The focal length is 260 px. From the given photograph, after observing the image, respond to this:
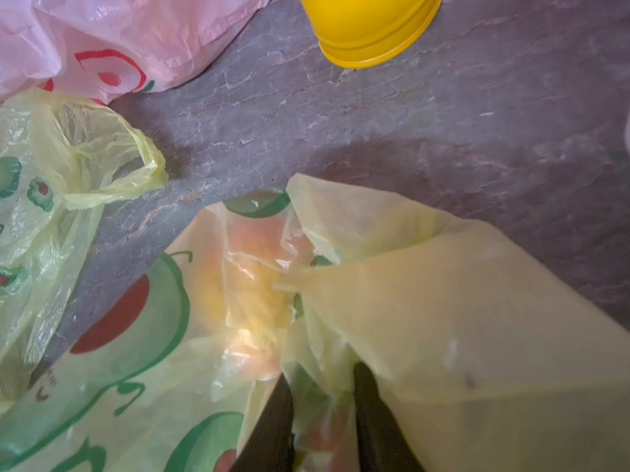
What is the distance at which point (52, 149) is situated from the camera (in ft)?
0.756

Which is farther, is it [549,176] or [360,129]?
[360,129]

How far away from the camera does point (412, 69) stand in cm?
16.9

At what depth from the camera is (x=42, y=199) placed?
27.7 cm

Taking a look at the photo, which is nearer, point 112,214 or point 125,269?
point 125,269

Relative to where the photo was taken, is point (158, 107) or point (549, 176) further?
point (158, 107)

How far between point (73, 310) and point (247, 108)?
25.5 cm

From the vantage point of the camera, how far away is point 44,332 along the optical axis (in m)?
0.277

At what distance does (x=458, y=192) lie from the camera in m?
0.141

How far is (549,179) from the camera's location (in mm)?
124

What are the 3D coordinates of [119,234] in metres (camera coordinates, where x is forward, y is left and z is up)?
(0.269, 0.194, 0.002)

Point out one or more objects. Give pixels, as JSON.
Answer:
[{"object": "round orange-pink peach", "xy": [251, 285]}]

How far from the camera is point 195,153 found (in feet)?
0.807

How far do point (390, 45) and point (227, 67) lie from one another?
6.42 inches

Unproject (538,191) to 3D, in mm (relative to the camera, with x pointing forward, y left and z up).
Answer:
(125, -108, 20)

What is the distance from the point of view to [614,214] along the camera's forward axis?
4.37 inches

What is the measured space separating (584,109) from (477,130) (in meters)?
0.045

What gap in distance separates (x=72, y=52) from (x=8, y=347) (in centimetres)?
27.8
